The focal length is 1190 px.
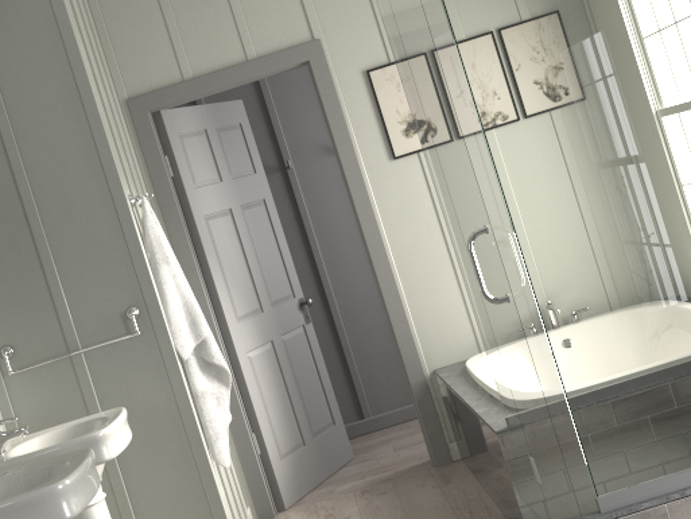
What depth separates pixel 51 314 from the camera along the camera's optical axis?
15.9 feet

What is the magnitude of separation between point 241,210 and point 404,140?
39.3 inches

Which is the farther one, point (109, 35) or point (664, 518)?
point (109, 35)

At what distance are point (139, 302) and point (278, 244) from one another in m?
1.79

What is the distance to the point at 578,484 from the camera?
130 inches

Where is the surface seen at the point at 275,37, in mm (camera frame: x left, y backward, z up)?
(347, -5864, 1101)

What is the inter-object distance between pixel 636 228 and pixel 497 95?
487 millimetres

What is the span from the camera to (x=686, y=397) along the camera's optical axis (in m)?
3.10

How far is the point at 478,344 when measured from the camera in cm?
597

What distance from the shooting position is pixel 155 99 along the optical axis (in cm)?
582

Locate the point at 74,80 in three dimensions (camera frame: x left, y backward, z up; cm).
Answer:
(111, -481, 74)

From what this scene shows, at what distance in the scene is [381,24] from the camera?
5881 millimetres

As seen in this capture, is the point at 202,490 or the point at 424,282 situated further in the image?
the point at 424,282

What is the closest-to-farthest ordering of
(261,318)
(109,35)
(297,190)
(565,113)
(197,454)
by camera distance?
1. (565,113)
2. (197,454)
3. (109,35)
4. (261,318)
5. (297,190)

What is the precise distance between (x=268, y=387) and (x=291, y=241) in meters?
1.33

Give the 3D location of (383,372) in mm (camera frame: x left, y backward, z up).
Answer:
(-224, -7273, -685)

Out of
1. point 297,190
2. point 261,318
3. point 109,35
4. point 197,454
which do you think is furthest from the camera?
point 297,190

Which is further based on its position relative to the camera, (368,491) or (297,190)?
(297,190)

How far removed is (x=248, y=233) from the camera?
6.32 meters

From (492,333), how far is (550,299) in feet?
3.06

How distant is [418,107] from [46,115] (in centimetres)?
167

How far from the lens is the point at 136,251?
4.84 meters

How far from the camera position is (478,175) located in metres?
3.30
